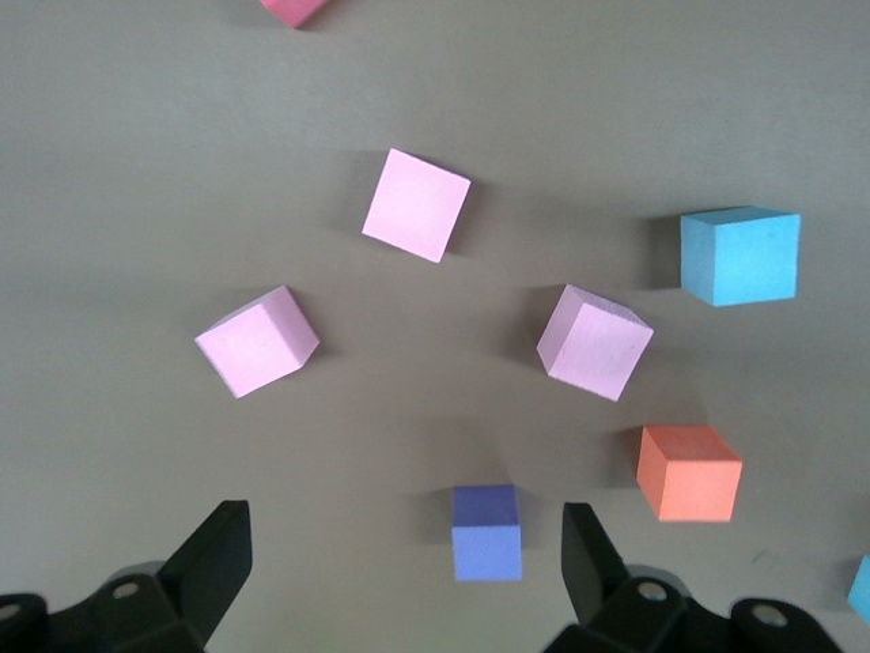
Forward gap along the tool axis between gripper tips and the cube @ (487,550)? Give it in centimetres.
around 28.7 cm
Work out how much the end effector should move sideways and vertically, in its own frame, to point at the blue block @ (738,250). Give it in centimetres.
22.4 cm right, then 10.2 cm up
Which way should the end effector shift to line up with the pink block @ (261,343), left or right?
left
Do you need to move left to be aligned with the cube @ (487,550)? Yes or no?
no
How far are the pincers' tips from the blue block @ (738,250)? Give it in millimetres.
around 330 mm
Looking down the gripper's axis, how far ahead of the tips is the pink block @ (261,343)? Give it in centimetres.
around 24.4 cm
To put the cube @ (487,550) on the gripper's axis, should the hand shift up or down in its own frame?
down
